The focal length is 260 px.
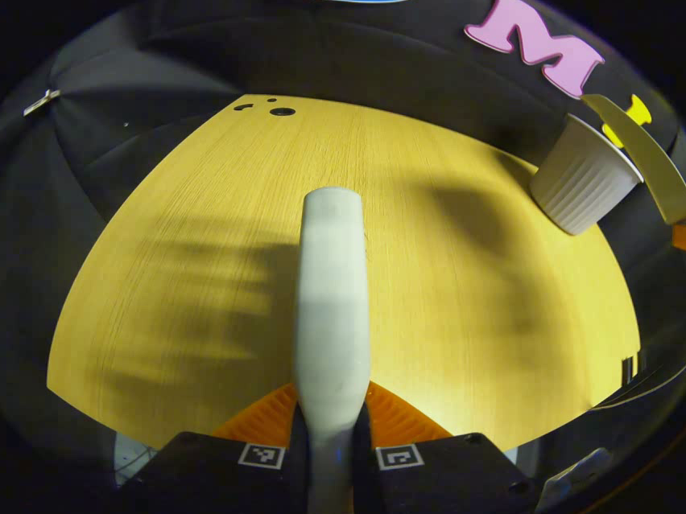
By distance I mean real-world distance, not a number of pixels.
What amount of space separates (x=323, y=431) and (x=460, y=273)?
0.824ft

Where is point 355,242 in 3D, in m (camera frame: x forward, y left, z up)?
(0.138, -0.007, 0.009)

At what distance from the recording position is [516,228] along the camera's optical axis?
1.194 feet

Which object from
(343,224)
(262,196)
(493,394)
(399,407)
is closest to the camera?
(399,407)

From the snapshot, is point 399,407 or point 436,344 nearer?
point 399,407

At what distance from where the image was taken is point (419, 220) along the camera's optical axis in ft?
1.051

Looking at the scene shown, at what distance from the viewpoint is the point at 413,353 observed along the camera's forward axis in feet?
0.704

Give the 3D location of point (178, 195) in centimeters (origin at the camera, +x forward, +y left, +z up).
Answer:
(27.0, 20.7, 9.2)

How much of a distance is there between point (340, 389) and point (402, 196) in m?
0.304

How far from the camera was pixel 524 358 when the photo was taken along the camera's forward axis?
0.743 ft

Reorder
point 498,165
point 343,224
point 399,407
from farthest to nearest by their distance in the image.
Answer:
1. point 498,165
2. point 343,224
3. point 399,407

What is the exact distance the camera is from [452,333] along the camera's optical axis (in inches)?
9.16

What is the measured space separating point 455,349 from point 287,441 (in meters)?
0.200

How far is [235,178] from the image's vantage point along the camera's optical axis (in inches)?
12.01

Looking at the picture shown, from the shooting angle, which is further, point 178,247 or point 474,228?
point 474,228

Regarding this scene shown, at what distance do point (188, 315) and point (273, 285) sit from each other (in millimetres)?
84

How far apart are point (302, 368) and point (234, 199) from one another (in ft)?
0.822

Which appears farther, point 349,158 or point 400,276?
point 349,158

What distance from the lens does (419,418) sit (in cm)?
9.2

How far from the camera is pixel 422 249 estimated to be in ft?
0.956

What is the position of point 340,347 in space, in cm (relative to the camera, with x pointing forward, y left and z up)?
(10.7, 0.1, -4.6)

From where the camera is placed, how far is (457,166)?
43.9 centimetres

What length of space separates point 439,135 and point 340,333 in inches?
23.56
